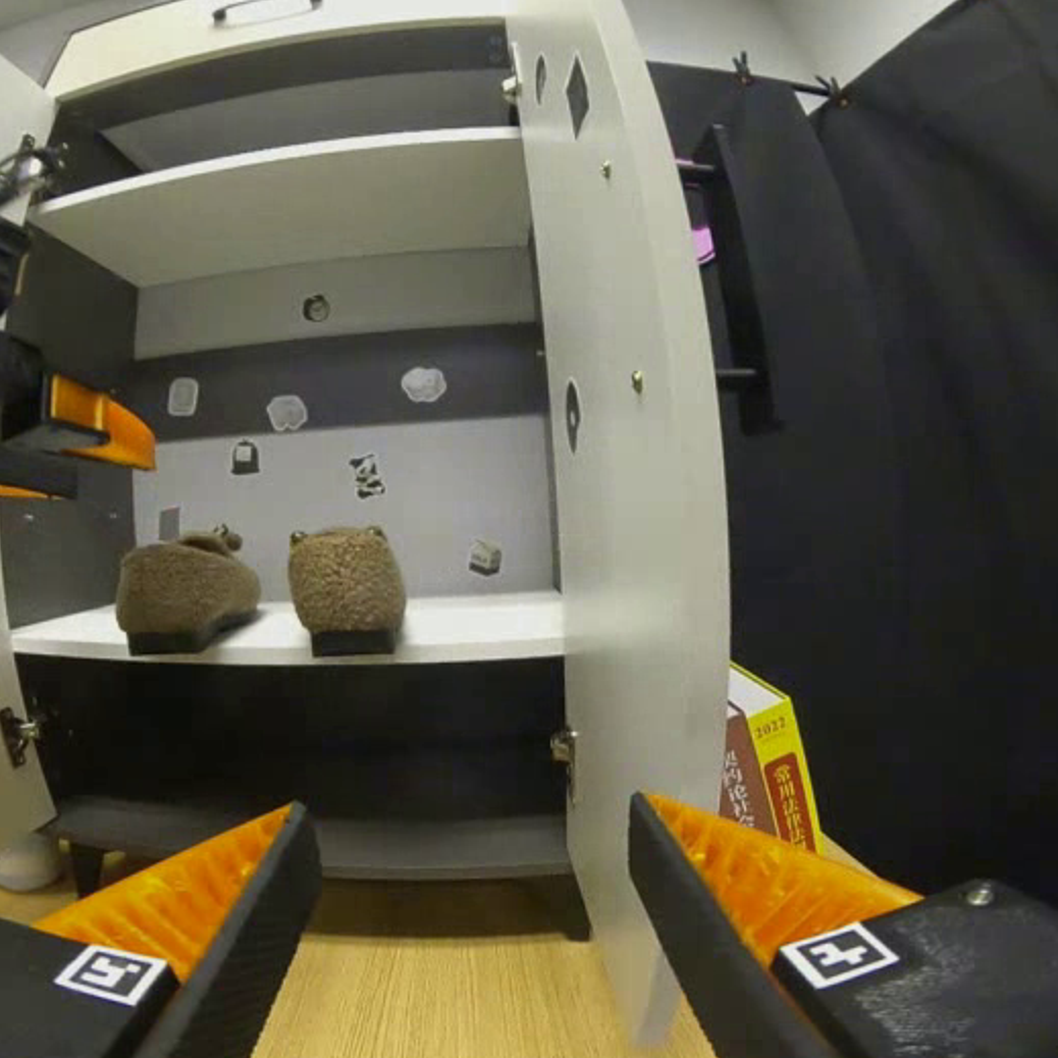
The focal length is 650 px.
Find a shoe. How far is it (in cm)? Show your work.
Position in the image: (347, 590)
Edge pixels: (293, 593), (403, 588)
Size in pixels = √((403 - 293)² + (593 - 588)²) = 110 px
Physical size ≈ 7.3 cm
Distance = focal length × physical size / size in pixels = 650 × 7.3 / 110 = 43.1 cm
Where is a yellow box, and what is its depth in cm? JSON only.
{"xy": [765, 798], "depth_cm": 45.1}
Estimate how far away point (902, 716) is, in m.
0.783
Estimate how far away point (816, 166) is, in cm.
87.8
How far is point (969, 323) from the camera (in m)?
0.691
